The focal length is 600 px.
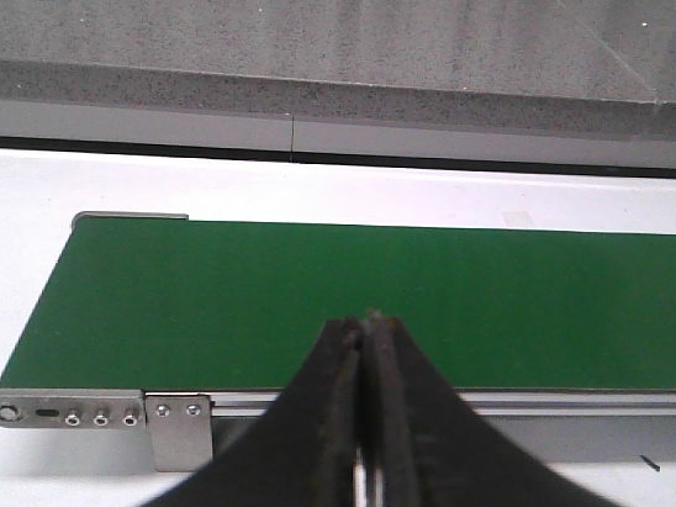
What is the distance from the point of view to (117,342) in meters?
0.352

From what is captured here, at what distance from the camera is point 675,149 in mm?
644

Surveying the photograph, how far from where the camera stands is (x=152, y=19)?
667mm

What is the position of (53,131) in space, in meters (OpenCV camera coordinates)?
(-0.286, -0.123, 0.617)

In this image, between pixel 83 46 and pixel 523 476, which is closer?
pixel 523 476

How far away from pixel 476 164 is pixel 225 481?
62.3 centimetres

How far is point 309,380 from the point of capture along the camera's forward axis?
0.094m

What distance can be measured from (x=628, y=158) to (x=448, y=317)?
0.393 m

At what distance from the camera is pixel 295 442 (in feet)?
0.248

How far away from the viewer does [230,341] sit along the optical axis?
14.14 inches

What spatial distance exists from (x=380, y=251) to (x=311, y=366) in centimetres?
33.6

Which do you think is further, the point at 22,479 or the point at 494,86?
the point at 494,86

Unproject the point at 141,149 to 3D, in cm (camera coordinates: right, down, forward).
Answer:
(-20.4, -10.8, 63.2)

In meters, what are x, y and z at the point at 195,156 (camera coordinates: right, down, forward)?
(-0.150, -0.103, 0.637)

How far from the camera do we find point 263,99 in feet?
1.943

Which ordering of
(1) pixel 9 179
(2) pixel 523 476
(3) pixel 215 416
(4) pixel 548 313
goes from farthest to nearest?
(1) pixel 9 179, (4) pixel 548 313, (3) pixel 215 416, (2) pixel 523 476

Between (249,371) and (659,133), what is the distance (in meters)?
0.518

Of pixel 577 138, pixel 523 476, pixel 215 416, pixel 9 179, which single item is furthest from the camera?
pixel 577 138

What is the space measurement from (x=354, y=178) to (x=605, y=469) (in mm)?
355

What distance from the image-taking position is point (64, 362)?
0.339 m

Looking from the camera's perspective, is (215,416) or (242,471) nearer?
(242,471)

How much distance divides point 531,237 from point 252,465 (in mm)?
419

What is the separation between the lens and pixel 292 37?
66.0 cm
